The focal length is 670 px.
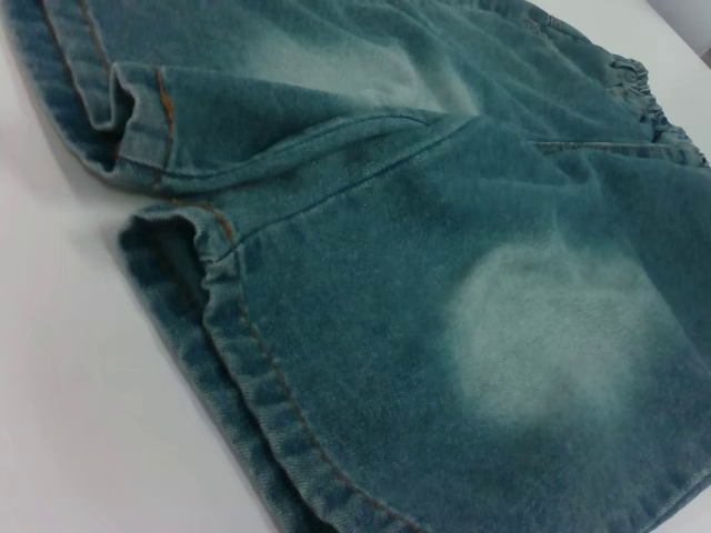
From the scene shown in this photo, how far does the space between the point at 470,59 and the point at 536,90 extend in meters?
0.064

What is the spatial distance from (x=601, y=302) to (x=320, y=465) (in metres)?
0.202

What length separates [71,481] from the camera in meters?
0.178

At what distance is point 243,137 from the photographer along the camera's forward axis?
0.267 meters

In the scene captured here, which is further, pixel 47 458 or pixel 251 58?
pixel 251 58

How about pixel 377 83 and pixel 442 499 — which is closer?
pixel 442 499

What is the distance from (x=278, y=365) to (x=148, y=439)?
0.047 m

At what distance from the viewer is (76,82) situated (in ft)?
0.852

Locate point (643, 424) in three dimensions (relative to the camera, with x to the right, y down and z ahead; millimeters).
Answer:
(132, 69, 306)

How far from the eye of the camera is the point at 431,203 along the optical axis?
0.308m

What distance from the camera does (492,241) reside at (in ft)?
1.063

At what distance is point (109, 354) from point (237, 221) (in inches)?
2.57

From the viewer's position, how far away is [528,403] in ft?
0.899

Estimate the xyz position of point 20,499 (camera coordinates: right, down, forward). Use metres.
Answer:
(-0.081, 0.057, 0.169)

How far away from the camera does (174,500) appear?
0.618ft

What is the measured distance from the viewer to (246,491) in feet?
0.658

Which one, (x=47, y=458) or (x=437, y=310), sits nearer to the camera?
(x=47, y=458)

